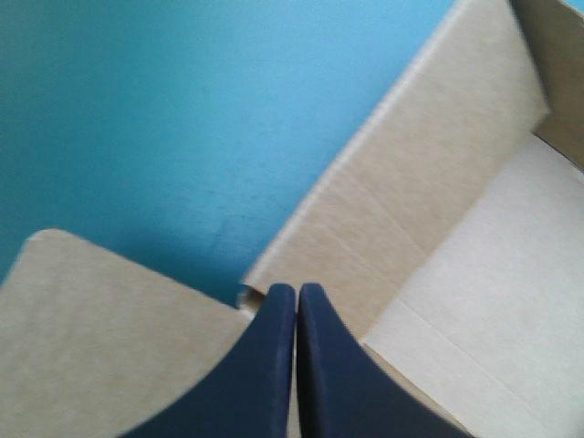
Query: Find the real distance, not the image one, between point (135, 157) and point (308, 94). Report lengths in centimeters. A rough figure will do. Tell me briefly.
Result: Straight-line distance, point (135, 157) to point (308, 94): 12 centimeters.
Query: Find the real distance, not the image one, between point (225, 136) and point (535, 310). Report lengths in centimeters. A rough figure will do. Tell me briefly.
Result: Straight-line distance, point (225, 136) to point (535, 310): 23 centimeters.
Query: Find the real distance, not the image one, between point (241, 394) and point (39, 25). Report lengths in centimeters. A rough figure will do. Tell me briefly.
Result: Straight-line distance, point (241, 394) to point (39, 25): 33 centimeters.
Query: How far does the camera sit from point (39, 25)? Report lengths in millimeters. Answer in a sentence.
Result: Point (39, 25) sits 316 millimeters from the camera.
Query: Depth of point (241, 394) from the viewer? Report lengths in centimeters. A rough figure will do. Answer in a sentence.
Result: The range from the camera to point (241, 394) is 7 centimeters.
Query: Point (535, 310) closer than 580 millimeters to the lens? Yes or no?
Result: Yes
